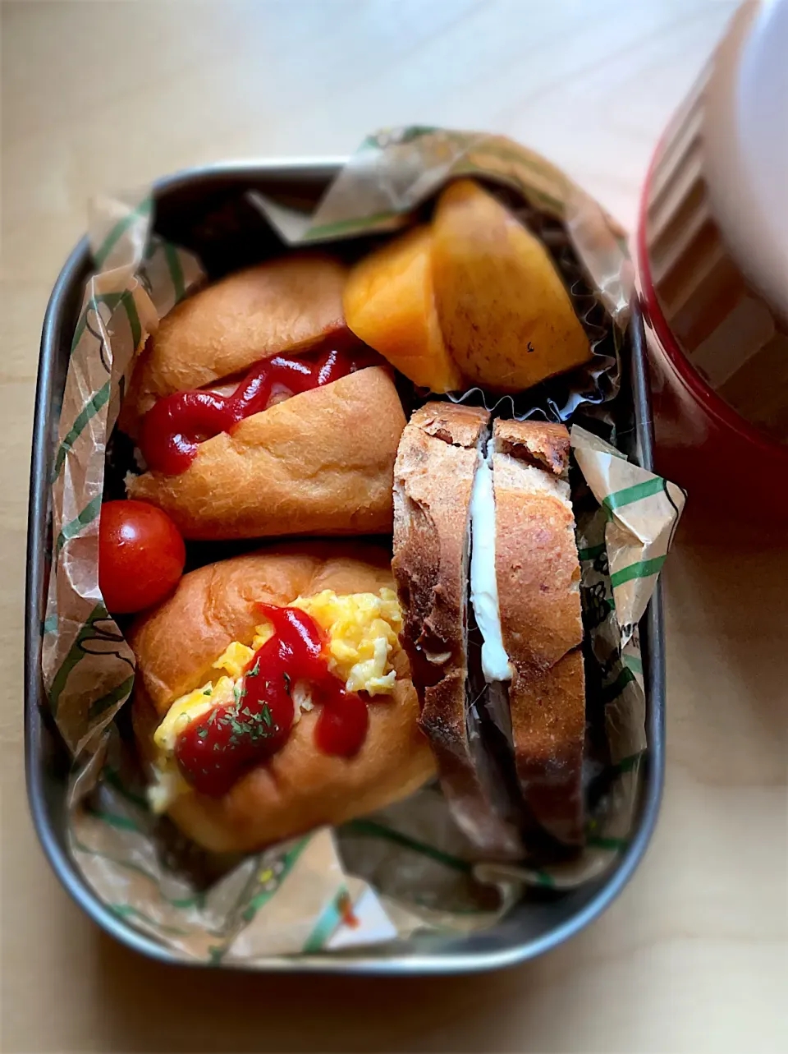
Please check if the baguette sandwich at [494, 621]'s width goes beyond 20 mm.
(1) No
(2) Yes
(2) Yes

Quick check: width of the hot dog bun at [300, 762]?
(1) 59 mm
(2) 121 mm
(1) 59 mm

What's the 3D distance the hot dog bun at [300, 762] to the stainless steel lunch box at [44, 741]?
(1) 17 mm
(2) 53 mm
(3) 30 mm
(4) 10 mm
(2) 53 mm

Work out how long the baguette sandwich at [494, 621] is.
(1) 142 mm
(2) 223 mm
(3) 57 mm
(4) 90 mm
(4) 90 mm

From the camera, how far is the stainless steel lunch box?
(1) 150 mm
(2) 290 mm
(2) 290 mm

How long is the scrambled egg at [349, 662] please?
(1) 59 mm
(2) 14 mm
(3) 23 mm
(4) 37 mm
(1) 59 mm

